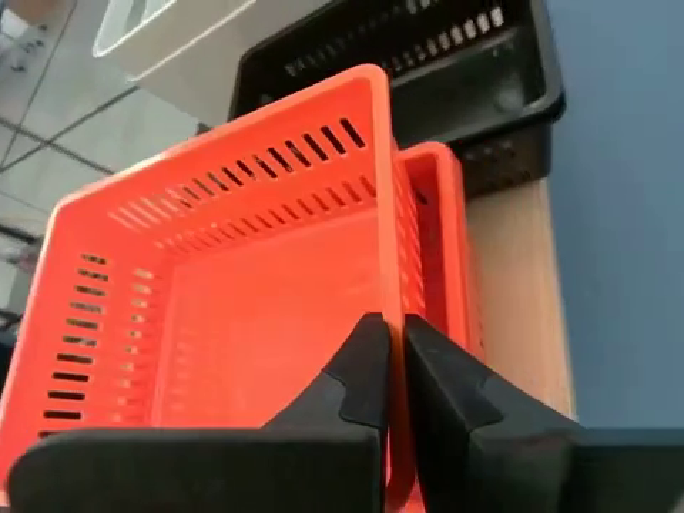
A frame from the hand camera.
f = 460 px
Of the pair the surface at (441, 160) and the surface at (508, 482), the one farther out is the surface at (441, 160).
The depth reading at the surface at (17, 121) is 146 inches.
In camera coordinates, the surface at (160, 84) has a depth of 12 inches.
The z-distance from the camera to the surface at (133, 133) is 105 inches.
